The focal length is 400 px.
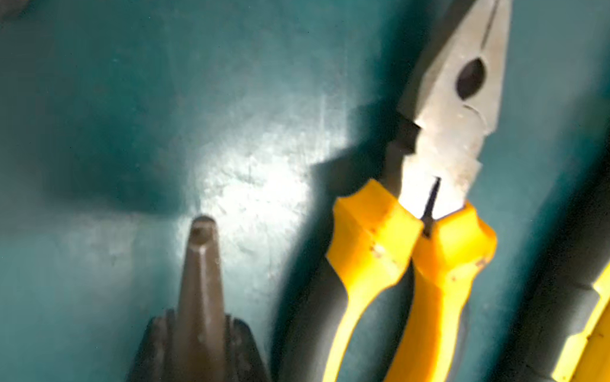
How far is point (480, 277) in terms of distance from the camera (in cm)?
17.8

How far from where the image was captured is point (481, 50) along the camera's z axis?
0.376ft

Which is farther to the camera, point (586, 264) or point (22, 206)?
point (586, 264)

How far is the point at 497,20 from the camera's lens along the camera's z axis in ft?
0.368

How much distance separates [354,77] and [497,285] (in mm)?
103

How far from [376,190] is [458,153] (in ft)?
0.078

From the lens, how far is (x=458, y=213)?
13.6 cm

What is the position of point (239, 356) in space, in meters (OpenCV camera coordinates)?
(-0.014, 0.030, 0.083)

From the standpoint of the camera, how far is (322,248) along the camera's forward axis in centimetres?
14.5

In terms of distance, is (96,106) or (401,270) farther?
(401,270)

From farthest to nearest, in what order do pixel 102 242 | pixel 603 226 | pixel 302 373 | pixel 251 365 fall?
pixel 603 226 > pixel 302 373 > pixel 102 242 > pixel 251 365

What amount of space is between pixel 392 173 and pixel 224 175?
49 mm

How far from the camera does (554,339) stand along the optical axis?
0.602 ft

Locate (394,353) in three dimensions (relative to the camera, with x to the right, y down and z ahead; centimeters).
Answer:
(3.1, 5.6, 18.0)

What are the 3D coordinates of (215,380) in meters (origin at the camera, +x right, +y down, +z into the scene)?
(-0.018, 0.033, 0.079)

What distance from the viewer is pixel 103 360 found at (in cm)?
13.0

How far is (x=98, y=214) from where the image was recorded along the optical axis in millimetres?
108

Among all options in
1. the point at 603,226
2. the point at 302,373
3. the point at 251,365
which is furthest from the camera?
the point at 603,226

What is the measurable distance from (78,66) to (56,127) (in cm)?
1.7

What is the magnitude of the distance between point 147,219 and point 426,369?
0.107m

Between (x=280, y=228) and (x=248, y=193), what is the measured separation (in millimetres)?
17

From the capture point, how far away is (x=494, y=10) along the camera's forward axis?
0.111m

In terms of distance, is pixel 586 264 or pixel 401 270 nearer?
pixel 401 270
